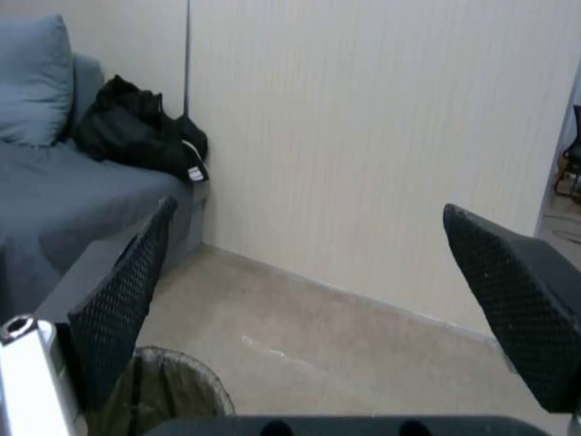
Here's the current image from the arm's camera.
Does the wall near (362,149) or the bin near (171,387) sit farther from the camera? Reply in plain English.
The wall, it's more distant.

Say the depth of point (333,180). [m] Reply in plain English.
It's roughly 1.175 m from the lens.

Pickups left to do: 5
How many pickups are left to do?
There are 5 pickups left to do.

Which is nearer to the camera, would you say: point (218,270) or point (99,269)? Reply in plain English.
Going with point (99,269).

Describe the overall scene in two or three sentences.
A gripper with two dark, textured fingers is held open in a room with a pale wall and a beige floor. On the left is a blue-grey sofa with a cushion and a heap of black fabric or a bag on it. A lined bin stands on the floor near the bottom of the view.

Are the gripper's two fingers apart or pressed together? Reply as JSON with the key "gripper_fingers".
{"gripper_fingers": "apart"}

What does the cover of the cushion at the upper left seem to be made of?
The cushion's cover seems to be made of fabric.

